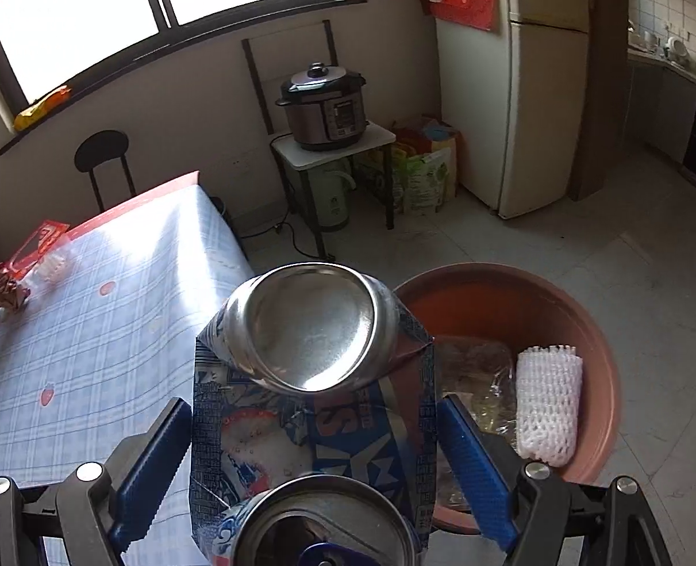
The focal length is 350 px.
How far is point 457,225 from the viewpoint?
145.3cm

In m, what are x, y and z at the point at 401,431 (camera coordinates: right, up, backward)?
(0.017, -0.045, -0.101)

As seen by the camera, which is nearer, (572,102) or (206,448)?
(206,448)

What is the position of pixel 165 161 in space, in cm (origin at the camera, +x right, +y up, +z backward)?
(-71.3, 49.7, -122.2)

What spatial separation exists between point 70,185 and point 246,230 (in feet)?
2.709

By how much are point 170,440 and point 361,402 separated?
5.8cm

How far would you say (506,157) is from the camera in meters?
1.224

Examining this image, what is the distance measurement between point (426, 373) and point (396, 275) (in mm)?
1208

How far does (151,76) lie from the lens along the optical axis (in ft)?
3.204

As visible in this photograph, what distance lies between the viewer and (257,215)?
5.145ft

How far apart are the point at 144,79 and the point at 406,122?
1.166m

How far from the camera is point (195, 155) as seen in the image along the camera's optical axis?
50.04 inches

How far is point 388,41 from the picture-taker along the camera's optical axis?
1277 millimetres

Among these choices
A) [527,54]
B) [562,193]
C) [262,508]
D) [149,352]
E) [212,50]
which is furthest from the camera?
[562,193]

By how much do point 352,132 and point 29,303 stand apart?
102.3cm

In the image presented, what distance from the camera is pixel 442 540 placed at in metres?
0.677

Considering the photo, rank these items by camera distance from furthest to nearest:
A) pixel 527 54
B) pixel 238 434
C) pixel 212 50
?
1. pixel 212 50
2. pixel 527 54
3. pixel 238 434

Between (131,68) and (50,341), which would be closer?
(50,341)

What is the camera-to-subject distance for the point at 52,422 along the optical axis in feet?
0.801

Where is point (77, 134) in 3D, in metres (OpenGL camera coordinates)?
(-0.981, 0.580, -0.946)

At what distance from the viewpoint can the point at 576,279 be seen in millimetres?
1181

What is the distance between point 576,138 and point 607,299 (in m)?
0.722

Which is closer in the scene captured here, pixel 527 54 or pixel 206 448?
pixel 206 448
